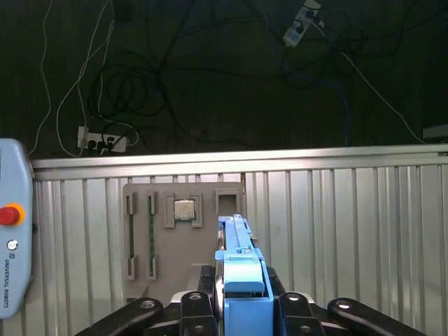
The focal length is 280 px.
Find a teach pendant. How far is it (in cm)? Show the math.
Location: (10, 238)
Edge pixels: (16, 140), (16, 312)
Span in pixels = 312 - 140 = 172 px
Actual span ≈ 28.4 cm
Distance = focal length * actual span / span in pixels = 280 * 28.4 / 172 = 46.2 cm
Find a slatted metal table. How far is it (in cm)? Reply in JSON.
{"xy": [335, 223], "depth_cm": 49.8}
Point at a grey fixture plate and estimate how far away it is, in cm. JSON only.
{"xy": [150, 230], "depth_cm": 46.9}
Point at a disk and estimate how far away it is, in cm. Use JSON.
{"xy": [241, 262], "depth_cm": 13.3}
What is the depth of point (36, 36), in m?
1.321
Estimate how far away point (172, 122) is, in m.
1.323
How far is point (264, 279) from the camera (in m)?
0.130
